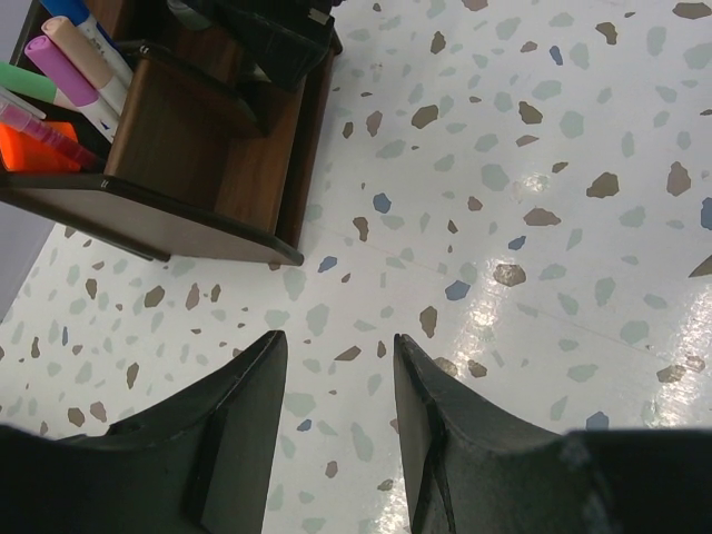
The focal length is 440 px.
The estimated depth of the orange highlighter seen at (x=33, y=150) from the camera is 8.8 inches.
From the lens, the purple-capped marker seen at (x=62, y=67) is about 7.8 inches away.
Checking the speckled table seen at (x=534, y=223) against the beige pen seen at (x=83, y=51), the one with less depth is the beige pen.
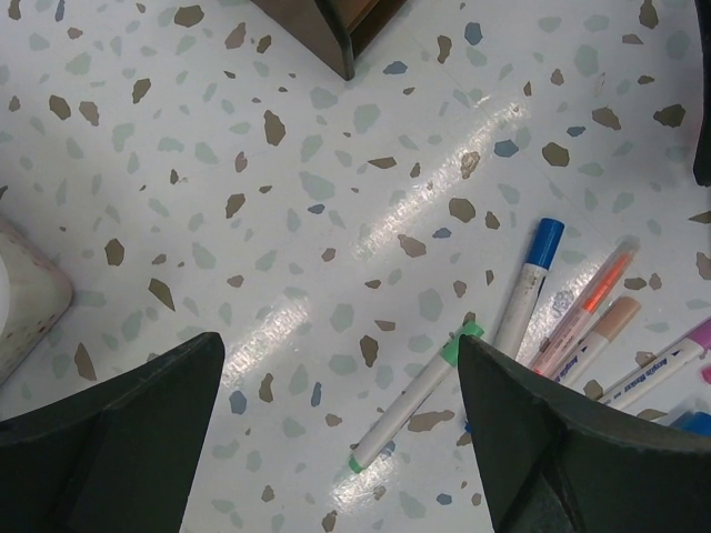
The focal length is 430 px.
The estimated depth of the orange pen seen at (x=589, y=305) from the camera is 10.7 inches.
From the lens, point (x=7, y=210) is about 12.0 inches away.
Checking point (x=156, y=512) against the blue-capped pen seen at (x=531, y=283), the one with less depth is point (x=156, y=512).
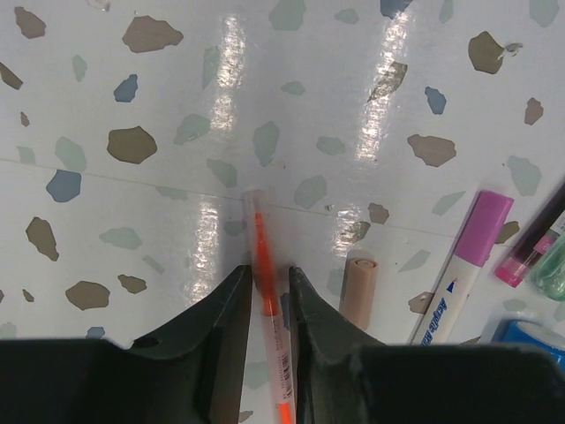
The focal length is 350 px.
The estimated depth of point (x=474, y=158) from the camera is 5.5 inches.
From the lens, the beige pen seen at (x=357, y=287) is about 5.8 inches away.
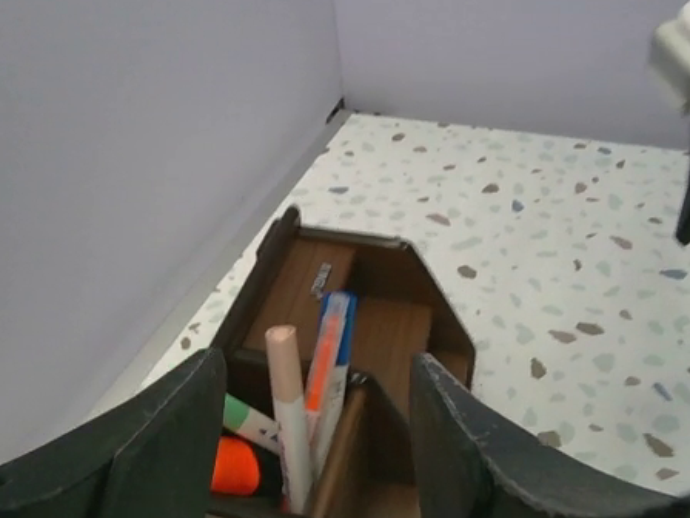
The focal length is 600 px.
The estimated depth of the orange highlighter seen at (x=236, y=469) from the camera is 10.3 inches.
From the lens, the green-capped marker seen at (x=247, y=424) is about 10.7 inches away.
